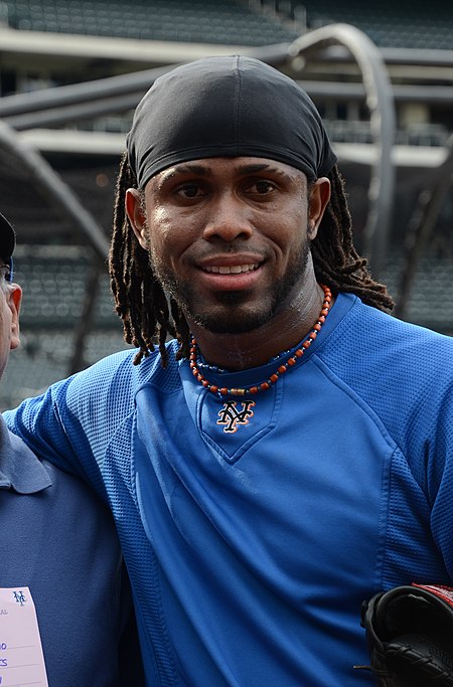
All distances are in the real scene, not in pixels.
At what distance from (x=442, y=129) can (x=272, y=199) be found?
26838 mm

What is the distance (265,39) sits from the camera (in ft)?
86.5

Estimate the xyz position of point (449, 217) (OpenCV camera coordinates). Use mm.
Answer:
(3197, -1804, 15203)

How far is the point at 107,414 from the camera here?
7.57 ft

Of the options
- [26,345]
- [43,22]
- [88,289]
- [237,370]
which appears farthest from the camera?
[43,22]

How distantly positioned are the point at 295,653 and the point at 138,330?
878 mm

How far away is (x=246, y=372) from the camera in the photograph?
2.10 metres

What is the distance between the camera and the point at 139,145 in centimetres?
207

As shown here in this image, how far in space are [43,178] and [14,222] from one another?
10.3 feet

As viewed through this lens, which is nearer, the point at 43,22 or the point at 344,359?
the point at 344,359

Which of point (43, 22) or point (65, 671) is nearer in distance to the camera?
point (65, 671)

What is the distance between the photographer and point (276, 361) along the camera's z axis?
2084 millimetres

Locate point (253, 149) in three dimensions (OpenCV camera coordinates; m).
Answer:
(0.05, -0.35, 1.93)

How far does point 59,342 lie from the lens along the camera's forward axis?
15.5 m

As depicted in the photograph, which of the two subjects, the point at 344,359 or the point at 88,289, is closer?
the point at 344,359

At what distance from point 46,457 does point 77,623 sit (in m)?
0.43

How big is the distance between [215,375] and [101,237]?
645 centimetres

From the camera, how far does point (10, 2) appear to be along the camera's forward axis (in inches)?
1023

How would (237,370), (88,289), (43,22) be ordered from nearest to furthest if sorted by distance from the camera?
1. (237,370)
2. (88,289)
3. (43,22)

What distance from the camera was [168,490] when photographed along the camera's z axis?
6.82 feet

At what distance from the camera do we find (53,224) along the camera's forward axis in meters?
11.0

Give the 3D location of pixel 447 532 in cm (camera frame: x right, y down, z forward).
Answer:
(38, 32, 182)

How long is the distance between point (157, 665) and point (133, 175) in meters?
1.01
